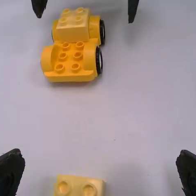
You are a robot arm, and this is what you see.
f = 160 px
the yellow car near (69,61) in-plane TCP correction: left: 0.03 meters, up: 0.04 meters
forward reach from fingertips to the yellow car near (69,61): 0.09 meters
